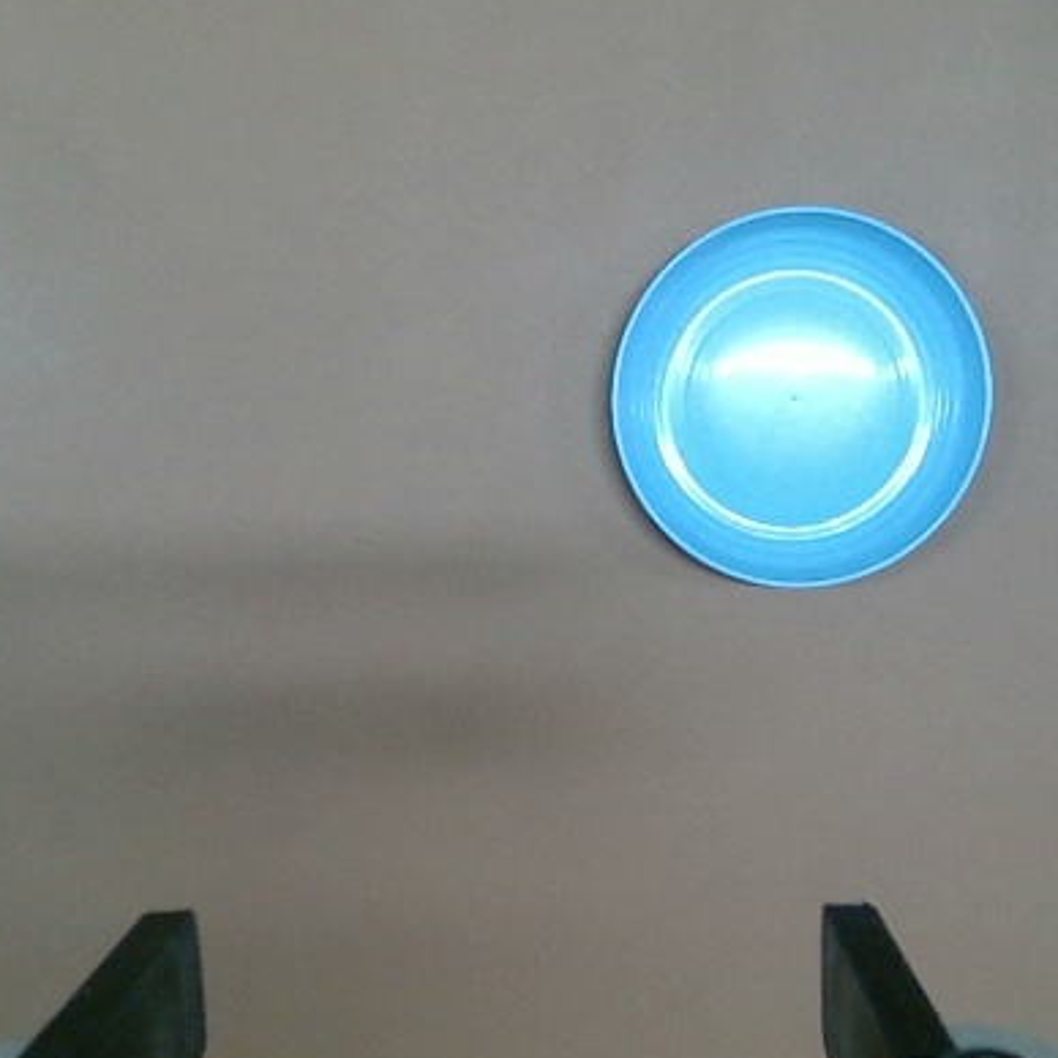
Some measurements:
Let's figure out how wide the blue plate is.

roughly 19.6 cm

